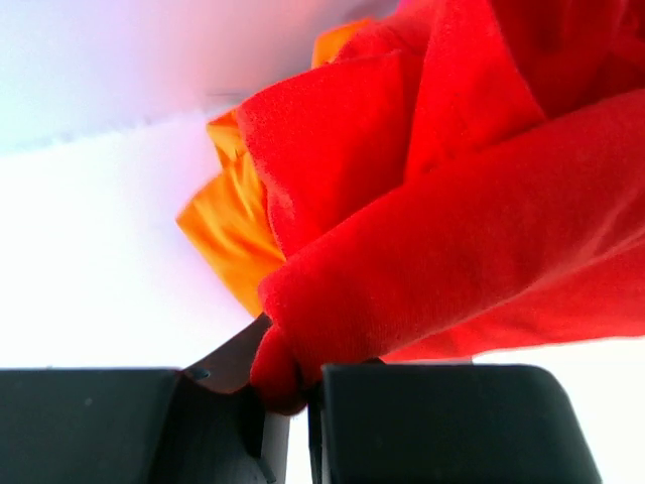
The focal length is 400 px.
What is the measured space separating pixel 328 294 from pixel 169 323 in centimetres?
34.3

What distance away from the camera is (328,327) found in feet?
0.300

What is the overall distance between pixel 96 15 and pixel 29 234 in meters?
0.241

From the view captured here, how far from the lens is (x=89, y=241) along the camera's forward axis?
0.408 meters

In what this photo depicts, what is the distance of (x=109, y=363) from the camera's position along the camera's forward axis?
0.394 metres

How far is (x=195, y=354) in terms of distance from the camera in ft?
1.293

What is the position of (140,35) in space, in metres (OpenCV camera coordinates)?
(-0.145, -0.174, 0.319)

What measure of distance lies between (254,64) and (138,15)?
101 mm

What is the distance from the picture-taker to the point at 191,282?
1.306ft

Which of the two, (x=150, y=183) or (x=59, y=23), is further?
(x=150, y=183)

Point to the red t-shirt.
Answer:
(454,202)

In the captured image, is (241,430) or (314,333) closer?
(241,430)

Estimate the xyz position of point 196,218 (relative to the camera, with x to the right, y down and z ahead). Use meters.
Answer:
(-0.111, -0.027, 0.357)

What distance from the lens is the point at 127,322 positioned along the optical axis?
1.297 ft

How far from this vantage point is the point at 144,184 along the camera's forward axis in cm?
40.9

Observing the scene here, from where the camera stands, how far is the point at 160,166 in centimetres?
40.8

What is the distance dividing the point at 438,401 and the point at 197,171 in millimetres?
405

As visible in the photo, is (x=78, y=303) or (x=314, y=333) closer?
(x=314, y=333)
